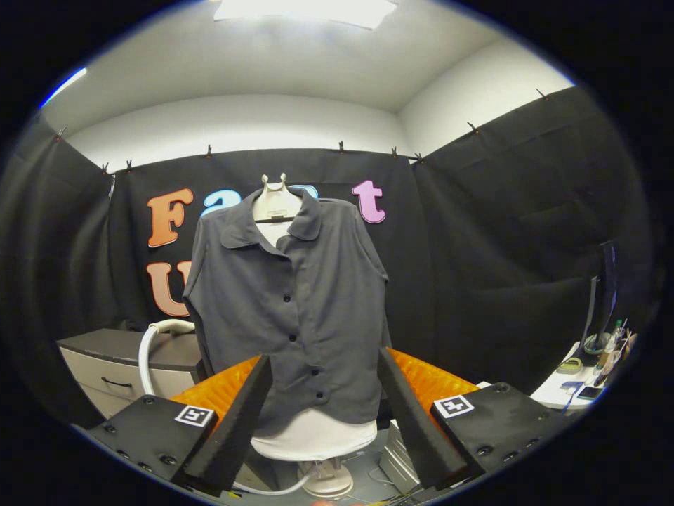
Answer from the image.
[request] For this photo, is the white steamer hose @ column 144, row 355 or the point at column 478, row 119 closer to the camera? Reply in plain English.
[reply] The white steamer hose @ column 144, row 355 is closest.
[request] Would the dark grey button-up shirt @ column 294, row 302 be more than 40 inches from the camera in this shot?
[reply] No.
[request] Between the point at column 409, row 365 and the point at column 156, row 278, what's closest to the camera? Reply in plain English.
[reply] the point at column 409, row 365
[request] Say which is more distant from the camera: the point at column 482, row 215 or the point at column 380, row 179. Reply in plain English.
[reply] The point at column 380, row 179 is the farther one.
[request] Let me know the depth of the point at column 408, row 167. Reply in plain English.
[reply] I'd estimate 55.8 inches.
